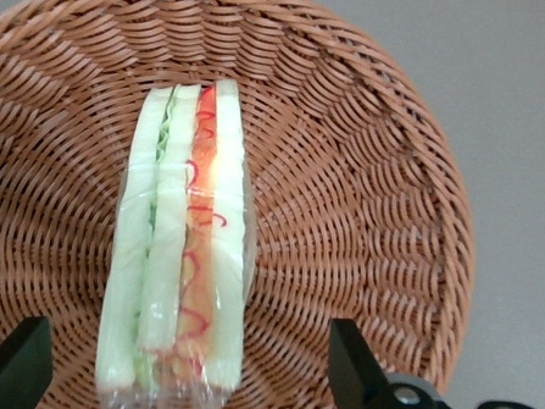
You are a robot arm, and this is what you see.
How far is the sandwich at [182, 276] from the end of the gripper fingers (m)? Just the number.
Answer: 0.017
